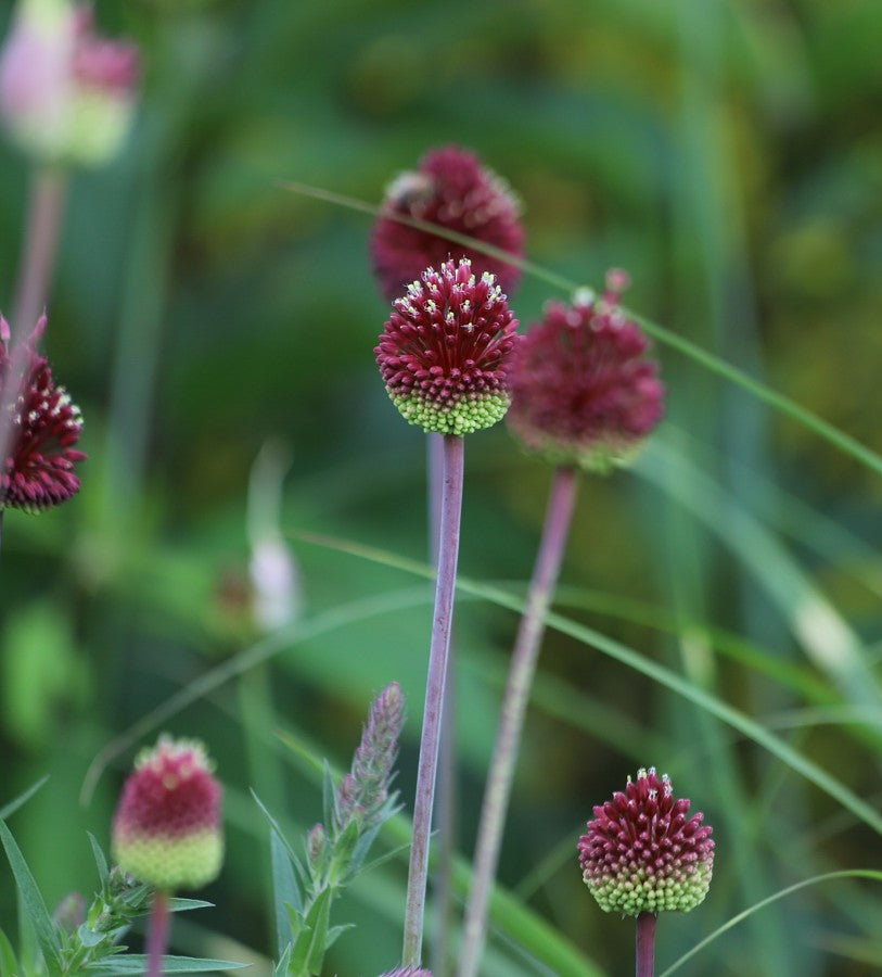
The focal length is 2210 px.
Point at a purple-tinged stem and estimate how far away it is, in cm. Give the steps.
Position in the image: (436, 695)
Edges: (410, 964), (454, 434)
Apparent size = sqrt((454 - 410)^2 + (964 - 434)^2) = 532 px
Real size ≈ 9.8 cm
Distance = focal length * real size / apparent size = 2210 * 9.8 / 532 = 40.7 cm
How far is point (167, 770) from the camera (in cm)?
39.8
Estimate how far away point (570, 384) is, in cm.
52.8
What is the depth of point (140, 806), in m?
0.39
